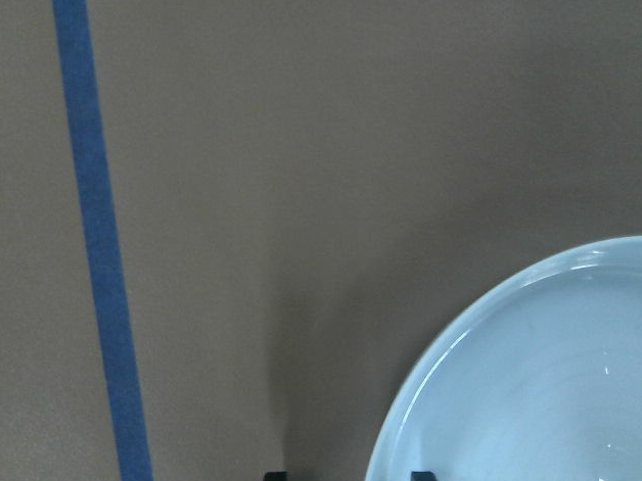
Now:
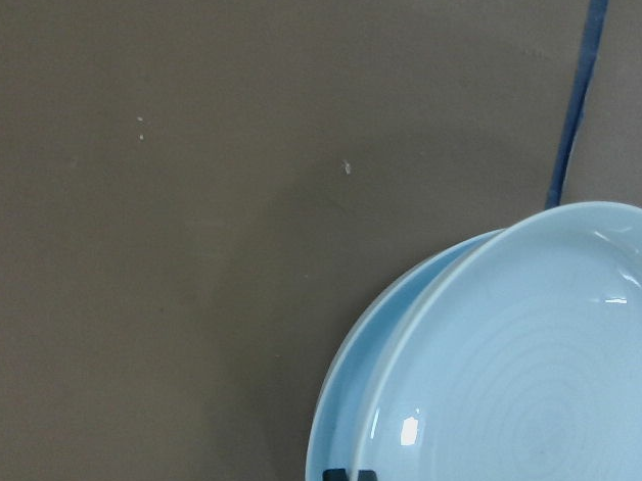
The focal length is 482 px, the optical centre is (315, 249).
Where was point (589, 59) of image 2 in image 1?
out of view
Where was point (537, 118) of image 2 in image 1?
out of view
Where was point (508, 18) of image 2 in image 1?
out of view
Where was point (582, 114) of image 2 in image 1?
out of view
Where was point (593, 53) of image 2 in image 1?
out of view
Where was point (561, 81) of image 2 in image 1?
out of view
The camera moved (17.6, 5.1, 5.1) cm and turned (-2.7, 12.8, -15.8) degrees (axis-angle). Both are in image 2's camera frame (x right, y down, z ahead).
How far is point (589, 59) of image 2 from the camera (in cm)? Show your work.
In image 1: out of view, so can't triangulate
Depth by eye ≈ 21.3 cm
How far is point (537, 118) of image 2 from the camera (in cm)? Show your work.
In image 1: out of view, so can't triangulate
Depth by eye ≈ 20.9 cm
